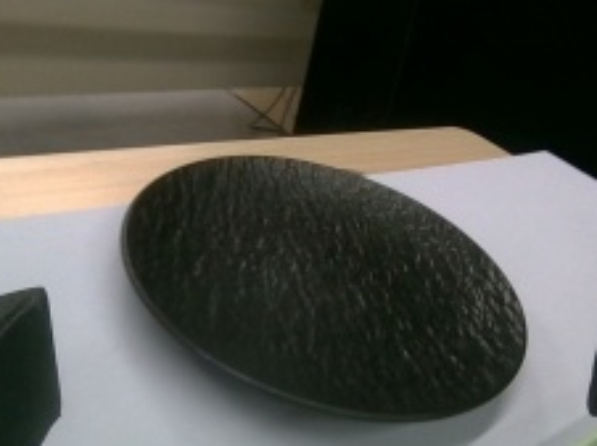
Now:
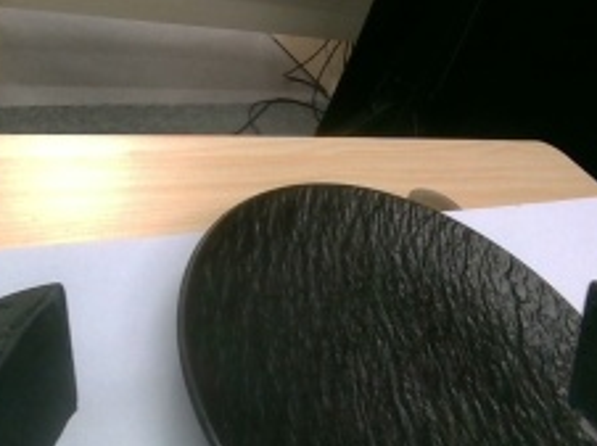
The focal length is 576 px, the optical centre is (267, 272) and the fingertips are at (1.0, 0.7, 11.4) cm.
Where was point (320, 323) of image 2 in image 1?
[239, 248]
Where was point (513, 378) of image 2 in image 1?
[401, 275]
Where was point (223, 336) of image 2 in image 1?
[157, 252]
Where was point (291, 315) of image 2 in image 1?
[214, 243]
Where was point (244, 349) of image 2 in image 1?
[174, 260]
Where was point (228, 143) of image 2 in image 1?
[170, 150]
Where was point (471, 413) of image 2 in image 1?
[364, 297]
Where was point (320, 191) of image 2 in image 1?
[235, 161]
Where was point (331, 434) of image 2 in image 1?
[246, 309]
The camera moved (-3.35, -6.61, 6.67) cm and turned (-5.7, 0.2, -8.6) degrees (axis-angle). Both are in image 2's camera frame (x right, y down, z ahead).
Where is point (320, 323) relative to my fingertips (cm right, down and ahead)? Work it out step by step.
Match in image 1: (239, 248)
Lens distortion: small
Without the rotation = (239, 248) rotated by (5.7, -0.2, 8.6) degrees = (245, 186)
Parallax in y = 186 - 323 = -137 px
Pixels from centre = 186 - 272 = -86 px
Depth = (focal length · move down - pixels from centre · move ahead) / parallax = (576 · (-6.61) - (-86) · 6.67) / (-137) = (-3807.36 - (-573.62)) / (-137) = -3233.74 / (-137) = 23.6 cm
Right of the camera = (x - centre x) · depth / focal length = (320 - 267) · 23.6 / 576 = 2.2 cm
Down from the camera = (y - centre y) · depth / focal length = (323 - 272) · 23.6 / 576 = 2.1 cm
From the fingertips = (right, down, depth) - fingertips = (2.2, 2.1, 23.6) - (1.0, 0.7, 11.4) = (1.2, 1.4, 12.2) cm
Between the fingers? no
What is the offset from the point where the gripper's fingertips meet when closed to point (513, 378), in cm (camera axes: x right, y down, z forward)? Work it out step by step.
Match in image 1: (401, 275)
Lens distortion: small
Without the rotation = (401, 275) rotated by (5.7, -0.2, 8.6) degrees = (402, 238)
Parallax in y = 238 - 378 = -140 px
Pixels from centre = 238 - 272 = -34 px
Depth = (focal length · move down - pixels from centre · move ahead) / parallax = (576 · (-6.61) - (-34) · 6.67) / (-140) = (-3807.36 - (-226.78)) / (-140) = -3580.58 / (-140) = 25.6 cm
Right of the camera = (x - centre x) · depth / focal length = (513 - 267) · 25.6 / 576 = 10.9 cm
Down from the camera = (y - centre y) · depth / focal length = (378 - 272) · 25.6 / 576 = 4.7 cm
From the fingertips = (right, down, depth) - fingertips = (10.9, 4.7, 25.6) - (1.0, 0.7, 11.4) = (9.9, 4.0, 14.2) cm
Between the fingers? no
